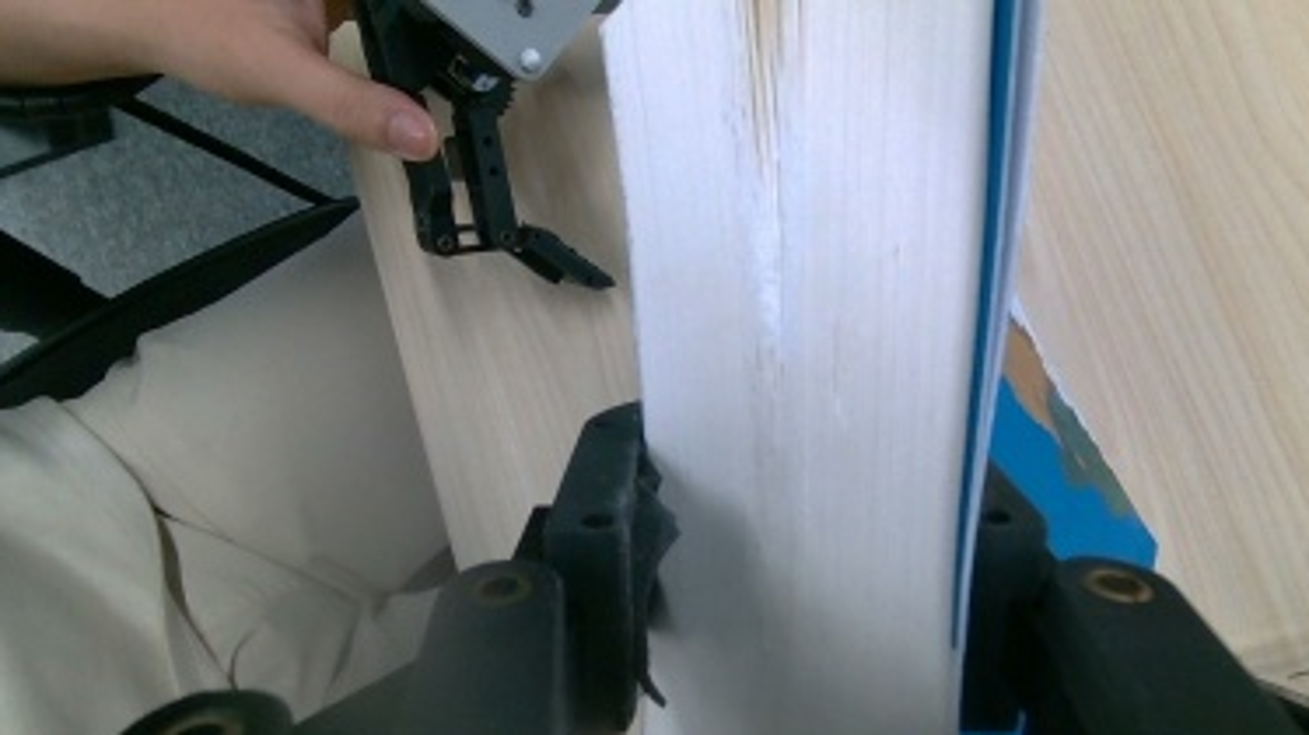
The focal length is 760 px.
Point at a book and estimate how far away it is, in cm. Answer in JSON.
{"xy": [799, 351], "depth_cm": 8.0}
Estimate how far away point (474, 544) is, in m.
0.311
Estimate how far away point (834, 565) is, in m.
0.082
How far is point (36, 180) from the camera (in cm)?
114.4
